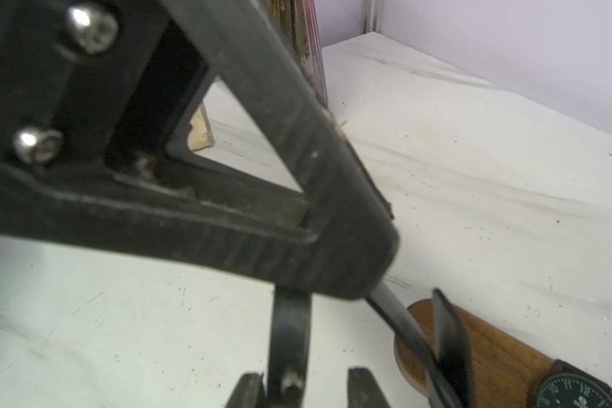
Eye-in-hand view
Operator: From which side should air be blown at the dark wooden stand at pixel (510, 364) to move it toward the photo's middle, left or right?
Robot: Right
Operator: Between the dark wooden stand at pixel (510, 364) and the image centre, which has the smaller pixel x-coordinate, the centre or the object?
Robot: The centre
